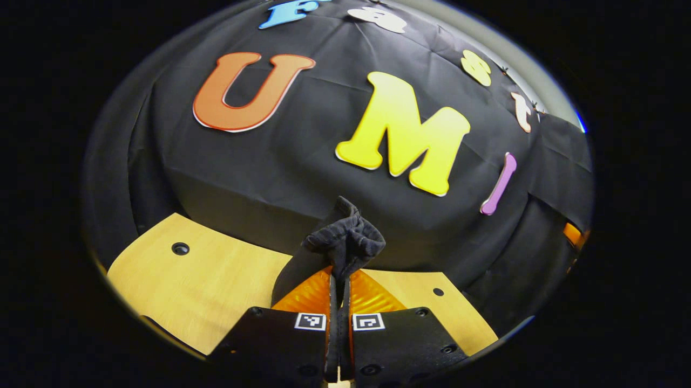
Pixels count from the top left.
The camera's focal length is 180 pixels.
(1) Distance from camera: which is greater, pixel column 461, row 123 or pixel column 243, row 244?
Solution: pixel column 243, row 244
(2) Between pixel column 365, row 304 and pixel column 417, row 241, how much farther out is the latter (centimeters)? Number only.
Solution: 45.6
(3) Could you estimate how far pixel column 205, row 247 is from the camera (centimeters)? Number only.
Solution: 39.2
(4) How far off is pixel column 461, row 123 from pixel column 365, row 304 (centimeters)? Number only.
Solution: 56.4
